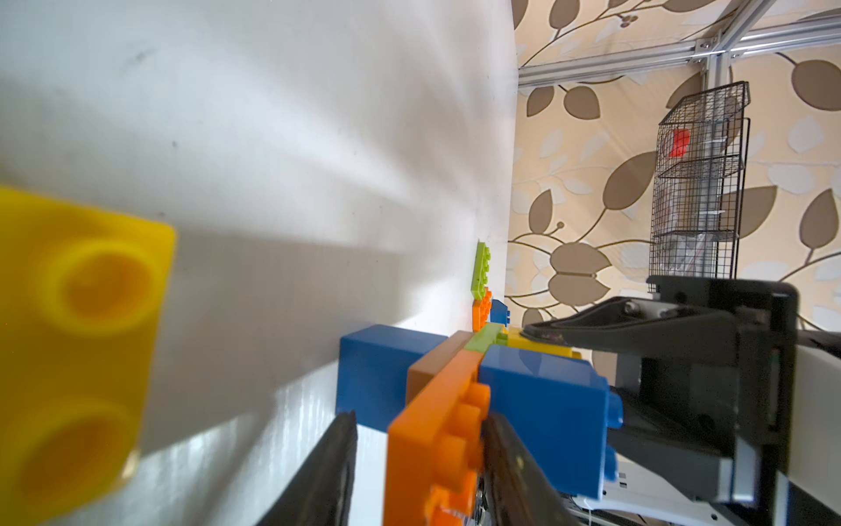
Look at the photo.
Q: Describe the move, relative to the hand, that would put the fingertips at the blue brick at pixel <559, 404>.
(a) 0.043 meters to the right; 0.011 meters up; 0.000 meters back (b) 0.043 meters to the left; 0.011 meters up; 0.000 meters back
A: (a) 0.043 meters to the right; 0.011 meters up; 0.000 meters back
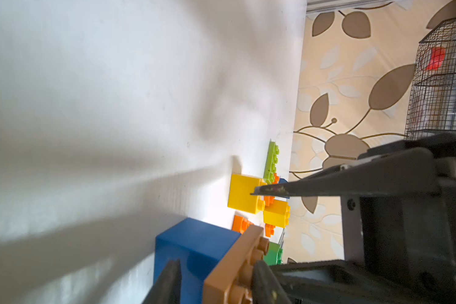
Q: Describe the move, relative to the hand, that would put the fingertips at the blue brick at pixel <196, 242>.
A: 0.011 meters to the left; 0.000 meters up; 0.016 meters forward
